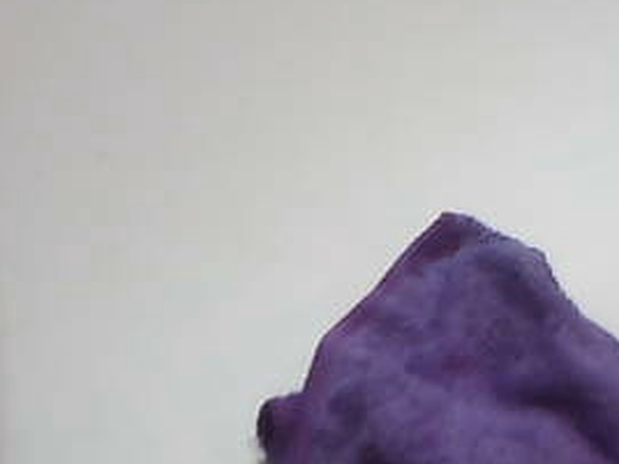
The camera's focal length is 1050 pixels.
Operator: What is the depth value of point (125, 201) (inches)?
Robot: 14.7 inches
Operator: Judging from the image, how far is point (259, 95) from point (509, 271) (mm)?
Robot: 144 millimetres
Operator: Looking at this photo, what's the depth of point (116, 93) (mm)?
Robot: 418 millimetres
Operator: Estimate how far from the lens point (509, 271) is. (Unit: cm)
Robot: 32.0 centimetres
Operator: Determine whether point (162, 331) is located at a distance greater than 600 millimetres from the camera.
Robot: nope
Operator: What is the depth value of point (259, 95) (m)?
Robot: 0.422 metres
